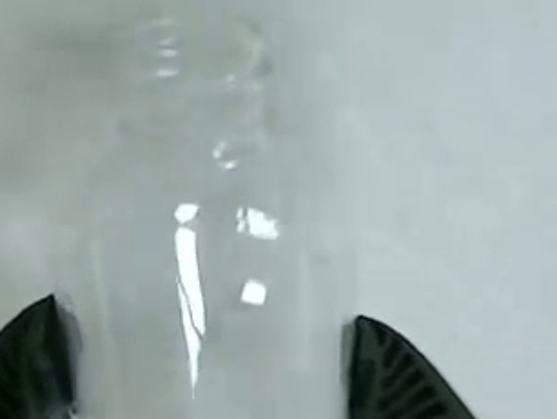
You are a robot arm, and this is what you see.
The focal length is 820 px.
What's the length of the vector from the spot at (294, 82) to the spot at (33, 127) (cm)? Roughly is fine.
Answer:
4 centimetres
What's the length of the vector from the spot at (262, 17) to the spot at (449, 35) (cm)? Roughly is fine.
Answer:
3 centimetres
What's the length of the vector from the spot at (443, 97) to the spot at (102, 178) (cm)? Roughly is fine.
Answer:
6 centimetres
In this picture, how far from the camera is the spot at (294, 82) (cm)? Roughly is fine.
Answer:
14 centimetres
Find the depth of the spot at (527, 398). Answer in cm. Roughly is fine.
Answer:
16 centimetres
